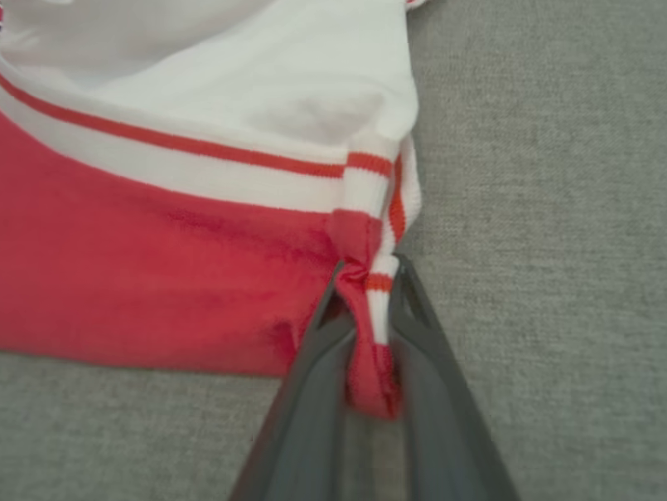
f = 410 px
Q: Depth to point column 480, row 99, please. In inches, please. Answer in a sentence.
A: Relative to the camera, point column 480, row 99 sits at a depth of 4.8 inches.
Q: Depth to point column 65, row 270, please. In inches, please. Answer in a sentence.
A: Relative to the camera, point column 65, row 270 sits at a depth of 4.3 inches.
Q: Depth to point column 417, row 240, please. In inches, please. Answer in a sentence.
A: Relative to the camera, point column 417, row 240 sits at a depth of 4.1 inches.
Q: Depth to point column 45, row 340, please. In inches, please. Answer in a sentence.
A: Relative to the camera, point column 45, row 340 sits at a depth of 4.0 inches.
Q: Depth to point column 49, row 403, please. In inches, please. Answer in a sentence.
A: Relative to the camera, point column 49, row 403 sits at a depth of 3.9 inches.
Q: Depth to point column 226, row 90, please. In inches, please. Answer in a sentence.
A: Relative to the camera, point column 226, row 90 sits at a depth of 4.9 inches.
